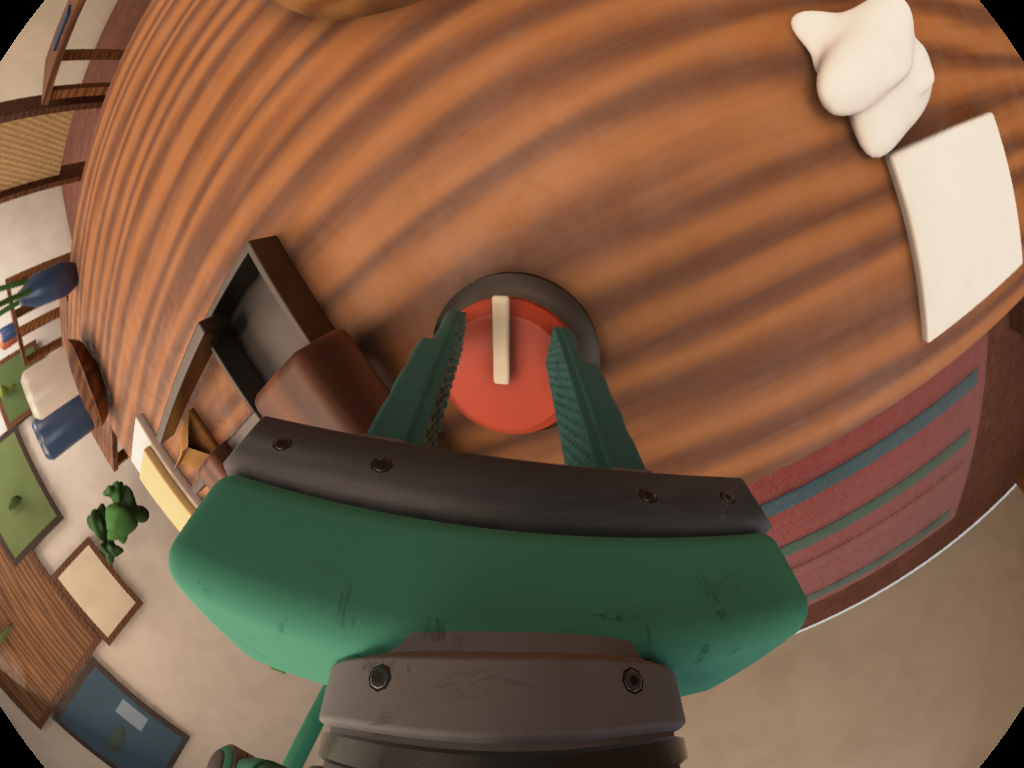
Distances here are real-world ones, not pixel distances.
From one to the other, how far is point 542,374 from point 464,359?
5.0 cm

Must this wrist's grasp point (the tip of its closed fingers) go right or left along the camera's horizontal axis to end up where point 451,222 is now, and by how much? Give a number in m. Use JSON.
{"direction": "left", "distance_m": 0.038}

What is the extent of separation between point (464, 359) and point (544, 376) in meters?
0.051

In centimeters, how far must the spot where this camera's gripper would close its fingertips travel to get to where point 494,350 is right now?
1.2

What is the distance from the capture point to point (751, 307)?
0.677ft

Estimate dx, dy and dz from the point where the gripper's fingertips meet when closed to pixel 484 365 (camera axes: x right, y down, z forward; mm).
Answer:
(-14, 15, 21)

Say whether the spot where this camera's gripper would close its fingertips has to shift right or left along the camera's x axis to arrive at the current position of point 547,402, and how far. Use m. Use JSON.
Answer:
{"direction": "right", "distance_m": 0.025}

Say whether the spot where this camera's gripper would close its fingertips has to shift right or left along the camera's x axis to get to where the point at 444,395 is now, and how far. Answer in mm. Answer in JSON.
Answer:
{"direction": "left", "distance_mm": 24}

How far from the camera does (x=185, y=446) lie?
1.249 ft

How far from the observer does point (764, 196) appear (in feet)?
0.566

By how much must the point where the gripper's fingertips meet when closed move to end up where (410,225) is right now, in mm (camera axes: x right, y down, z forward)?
(-68, -84, 25)

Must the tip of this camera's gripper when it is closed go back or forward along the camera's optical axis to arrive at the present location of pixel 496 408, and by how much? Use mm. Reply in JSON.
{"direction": "forward", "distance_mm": 33}

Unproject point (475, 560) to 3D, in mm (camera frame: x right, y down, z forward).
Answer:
(-6, 29, 55)

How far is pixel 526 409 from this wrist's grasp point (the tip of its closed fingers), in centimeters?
5.3

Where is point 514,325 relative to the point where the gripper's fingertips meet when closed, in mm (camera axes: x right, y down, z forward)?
(4, -8, 6)

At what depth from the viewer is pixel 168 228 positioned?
0.273m

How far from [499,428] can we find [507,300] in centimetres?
9.1

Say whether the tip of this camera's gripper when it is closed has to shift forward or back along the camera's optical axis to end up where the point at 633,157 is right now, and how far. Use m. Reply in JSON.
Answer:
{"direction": "back", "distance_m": 0.023}

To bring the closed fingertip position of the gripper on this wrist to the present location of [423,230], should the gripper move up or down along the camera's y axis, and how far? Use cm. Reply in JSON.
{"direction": "up", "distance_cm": 8.0}

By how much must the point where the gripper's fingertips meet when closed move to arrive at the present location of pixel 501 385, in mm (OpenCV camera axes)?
(-4, 27, 25)
